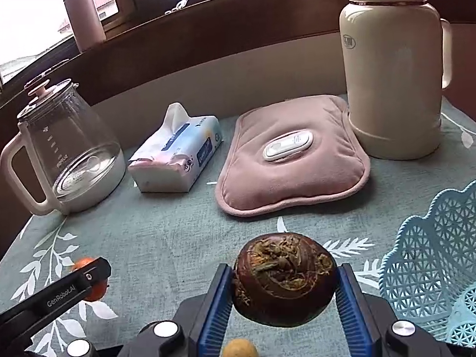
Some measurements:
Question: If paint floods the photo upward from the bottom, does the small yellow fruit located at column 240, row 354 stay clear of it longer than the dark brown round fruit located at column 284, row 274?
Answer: No.

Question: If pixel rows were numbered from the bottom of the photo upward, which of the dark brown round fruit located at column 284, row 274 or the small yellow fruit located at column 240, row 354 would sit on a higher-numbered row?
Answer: The dark brown round fruit.

